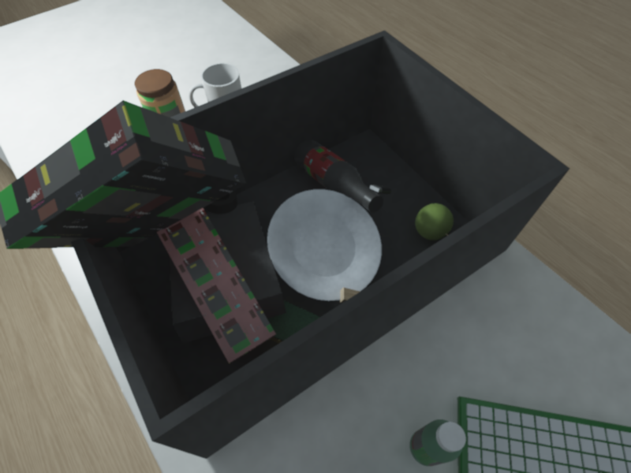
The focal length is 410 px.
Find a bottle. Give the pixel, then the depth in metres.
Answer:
(437,443), 0.471 metres

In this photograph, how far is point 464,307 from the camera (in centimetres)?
67.9

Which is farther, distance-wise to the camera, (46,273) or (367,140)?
(46,273)

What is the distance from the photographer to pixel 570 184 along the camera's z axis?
1.732m

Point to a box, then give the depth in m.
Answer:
(216, 285), 0.565 m

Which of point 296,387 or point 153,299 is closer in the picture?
point 296,387

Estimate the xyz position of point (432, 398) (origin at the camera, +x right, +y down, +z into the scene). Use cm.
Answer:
(17.4, 24.1, 60.1)

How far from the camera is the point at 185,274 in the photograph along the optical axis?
564 millimetres

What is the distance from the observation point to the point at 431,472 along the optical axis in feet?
1.806

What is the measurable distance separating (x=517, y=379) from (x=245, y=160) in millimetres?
580

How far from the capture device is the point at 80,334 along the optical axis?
1378 mm

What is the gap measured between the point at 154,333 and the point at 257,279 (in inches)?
7.25

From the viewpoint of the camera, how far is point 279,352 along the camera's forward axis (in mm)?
418

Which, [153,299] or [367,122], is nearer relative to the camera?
[153,299]

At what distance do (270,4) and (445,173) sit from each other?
7.384ft

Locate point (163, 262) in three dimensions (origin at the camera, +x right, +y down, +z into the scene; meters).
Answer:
(-0.271, 0.046, 0.723)

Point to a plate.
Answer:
(323, 243)

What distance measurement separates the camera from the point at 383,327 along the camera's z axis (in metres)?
0.606

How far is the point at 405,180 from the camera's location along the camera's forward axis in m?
0.824

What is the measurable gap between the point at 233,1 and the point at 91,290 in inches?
101.84
